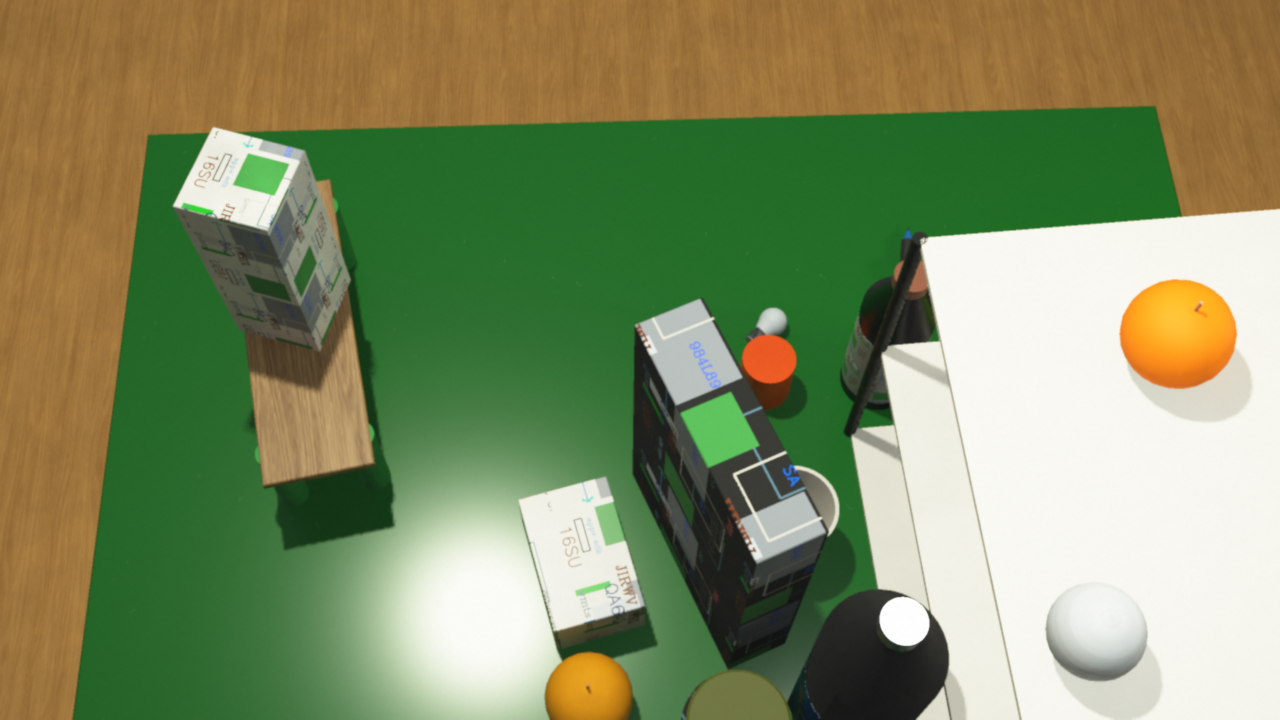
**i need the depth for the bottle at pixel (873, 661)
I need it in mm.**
913

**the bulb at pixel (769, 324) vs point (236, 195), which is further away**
bulb at pixel (769, 324)

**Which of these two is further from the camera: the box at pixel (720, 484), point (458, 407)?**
point (458, 407)

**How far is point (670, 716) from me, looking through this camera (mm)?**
1168

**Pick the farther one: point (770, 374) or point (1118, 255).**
point (770, 374)

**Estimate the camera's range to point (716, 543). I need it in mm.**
1025

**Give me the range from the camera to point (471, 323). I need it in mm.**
1323

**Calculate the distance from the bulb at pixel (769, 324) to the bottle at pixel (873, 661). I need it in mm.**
449

